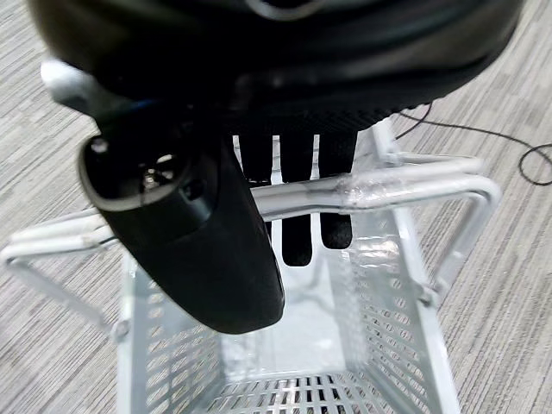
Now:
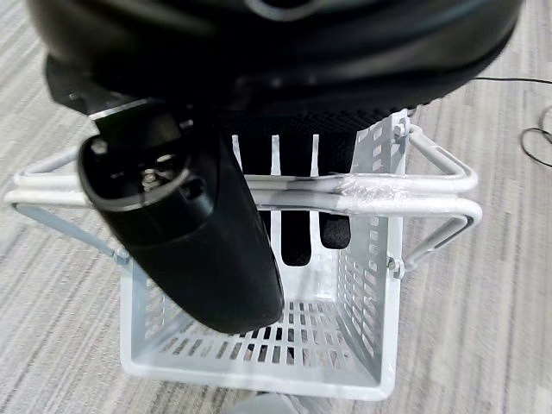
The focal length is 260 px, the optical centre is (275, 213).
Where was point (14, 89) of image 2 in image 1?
hidden
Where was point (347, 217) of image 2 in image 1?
on the gripper
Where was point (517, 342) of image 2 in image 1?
out of view
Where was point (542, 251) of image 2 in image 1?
out of view
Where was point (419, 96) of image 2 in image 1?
on the gripper
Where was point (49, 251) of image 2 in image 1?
hidden
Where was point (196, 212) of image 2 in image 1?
on the gripper
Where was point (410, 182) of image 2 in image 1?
moved
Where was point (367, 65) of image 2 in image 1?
on the gripper
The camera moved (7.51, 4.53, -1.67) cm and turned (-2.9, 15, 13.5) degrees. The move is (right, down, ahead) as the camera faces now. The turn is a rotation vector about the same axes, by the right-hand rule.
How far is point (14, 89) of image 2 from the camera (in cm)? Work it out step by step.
Match in image 1: hidden, so can't triangulate
Estimated depth ≈ 87.6 cm
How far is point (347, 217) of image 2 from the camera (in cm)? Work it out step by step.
Match in image 1: it moves with the camera, so can't triangulate
Estimated depth ≈ 11.8 cm
